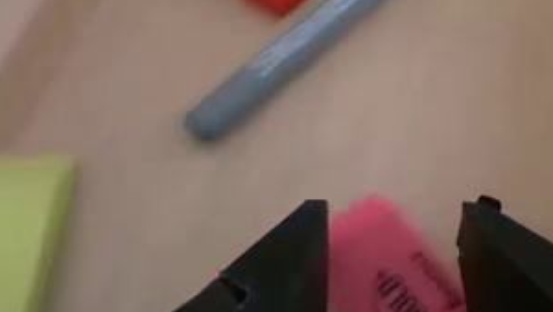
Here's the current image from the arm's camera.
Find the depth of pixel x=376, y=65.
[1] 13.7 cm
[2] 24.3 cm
[1]
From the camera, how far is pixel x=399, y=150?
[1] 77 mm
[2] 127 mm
[2]
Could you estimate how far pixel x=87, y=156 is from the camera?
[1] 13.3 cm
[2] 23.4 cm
[1]
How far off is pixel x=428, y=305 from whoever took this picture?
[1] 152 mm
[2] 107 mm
[2]
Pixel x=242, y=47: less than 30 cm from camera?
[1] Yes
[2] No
[1]
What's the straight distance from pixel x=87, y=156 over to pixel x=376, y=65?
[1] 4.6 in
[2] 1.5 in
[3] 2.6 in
[3]
